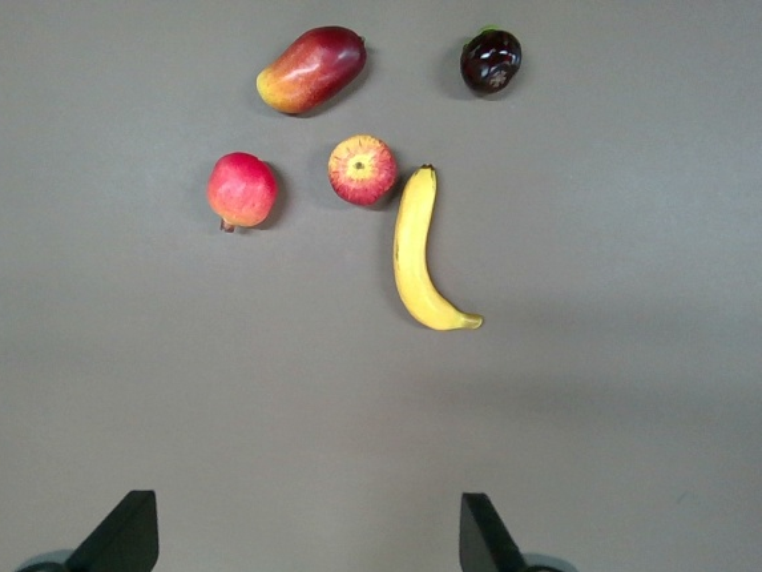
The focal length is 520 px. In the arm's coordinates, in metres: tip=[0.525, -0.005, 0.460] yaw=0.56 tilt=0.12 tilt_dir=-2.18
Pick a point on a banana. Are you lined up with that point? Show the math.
Banana: at (423, 299)
Spot straight below the gripper: (374, 324)
Offset right in the image ≈ 0.057 m
Offset up in the image ≈ 0.033 m
Image right, in the arm's axes = (cos(yaw), sin(yaw)) = (cos(0.56), sin(0.56)) = (0.847, 0.531)
Image up, in the arm's axes = (-sin(yaw), cos(yaw)) = (-0.531, 0.847)
Move = offset right · image right + offset up · image up = 0.057 · (0.847, 0.531) + 0.033 · (-0.531, 0.847) = (0.031, 0.058) m
New position = tip + move = (0.525, -0.005) + (0.031, 0.058) = (0.556, 0.053) m
Length of the move = √(0.031² + 0.058²) = 0.066 m
Lined up (within 0.02 m)? 0.066 ≥ 0.02, so no
